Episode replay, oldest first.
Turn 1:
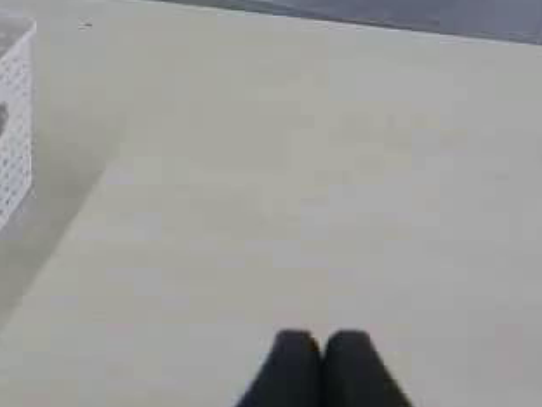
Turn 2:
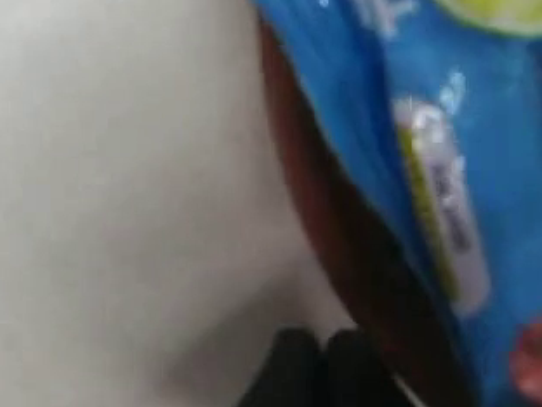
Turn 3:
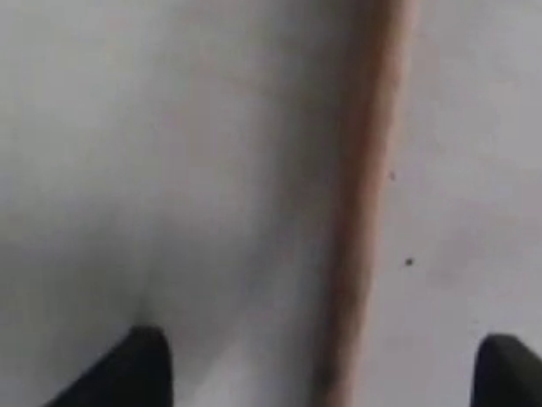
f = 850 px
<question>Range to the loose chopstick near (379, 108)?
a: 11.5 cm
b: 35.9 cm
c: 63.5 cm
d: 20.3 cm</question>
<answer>a</answer>
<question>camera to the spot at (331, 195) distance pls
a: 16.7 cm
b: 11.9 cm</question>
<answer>b</answer>
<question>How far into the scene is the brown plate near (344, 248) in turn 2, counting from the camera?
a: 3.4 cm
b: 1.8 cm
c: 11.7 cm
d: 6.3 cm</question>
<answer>c</answer>
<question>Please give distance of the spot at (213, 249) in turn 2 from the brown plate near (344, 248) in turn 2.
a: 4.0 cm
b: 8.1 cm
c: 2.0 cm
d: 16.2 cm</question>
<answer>c</answer>
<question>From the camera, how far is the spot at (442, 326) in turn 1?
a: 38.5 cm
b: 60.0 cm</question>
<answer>a</answer>
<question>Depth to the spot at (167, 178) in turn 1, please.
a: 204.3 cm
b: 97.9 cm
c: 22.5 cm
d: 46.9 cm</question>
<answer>d</answer>
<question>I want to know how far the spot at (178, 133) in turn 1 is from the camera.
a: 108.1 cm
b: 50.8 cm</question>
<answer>b</answer>
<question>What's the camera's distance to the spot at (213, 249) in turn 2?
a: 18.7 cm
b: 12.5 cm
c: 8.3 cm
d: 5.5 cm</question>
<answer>b</answer>
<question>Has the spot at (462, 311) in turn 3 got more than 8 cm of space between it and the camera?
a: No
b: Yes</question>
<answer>b</answer>
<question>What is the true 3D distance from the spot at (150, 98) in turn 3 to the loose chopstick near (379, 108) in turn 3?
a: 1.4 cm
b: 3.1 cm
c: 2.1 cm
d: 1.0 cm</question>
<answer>b</answer>
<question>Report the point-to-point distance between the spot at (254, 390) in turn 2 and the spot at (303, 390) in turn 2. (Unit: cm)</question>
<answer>0.6 cm</answer>
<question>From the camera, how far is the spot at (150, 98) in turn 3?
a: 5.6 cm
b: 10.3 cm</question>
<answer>b</answer>
